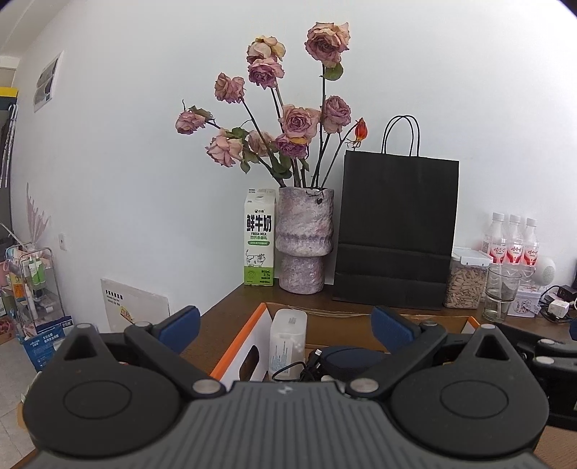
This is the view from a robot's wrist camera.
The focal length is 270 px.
**Give the true size of the white carton seen at 259,206 along its longest axis.**
0.234m

**Give your best guess for how wide the white carton seen at 259,206 is.**
0.070m

**What depth would a depth sensor at the camera report for the rose seen at 327,39?**
0.322m

**How far off is the white carton seen at 259,206 from whoever took this picture?**
0.629m

**In three-dimensional space, how far apart are the white carton seen at 259,206 and the rose seen at 327,39?**
0.400m

